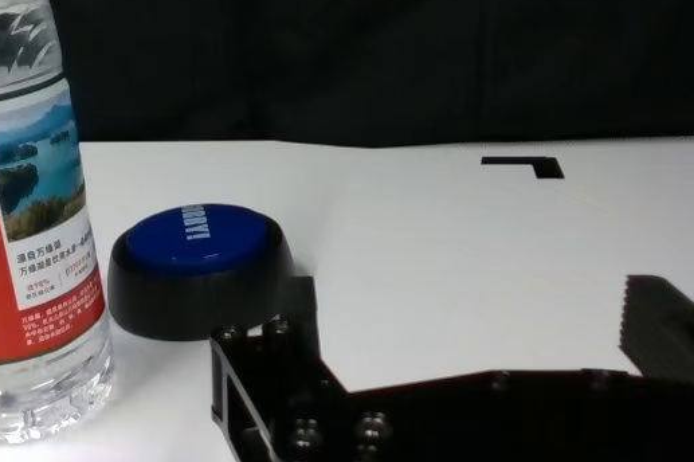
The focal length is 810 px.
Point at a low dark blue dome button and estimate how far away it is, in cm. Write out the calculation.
Position in the image: (197, 269)
Edges: (109, 272), (291, 272)
Apparent size = 291 - 109 = 182 px
True size ≈ 8.2 cm
Depth = focal length × true size / apparent size = 810 × 8.2 / 182 = 36.5 cm
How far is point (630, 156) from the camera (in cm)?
52.3
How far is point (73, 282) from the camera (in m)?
0.28
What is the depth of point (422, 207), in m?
0.47
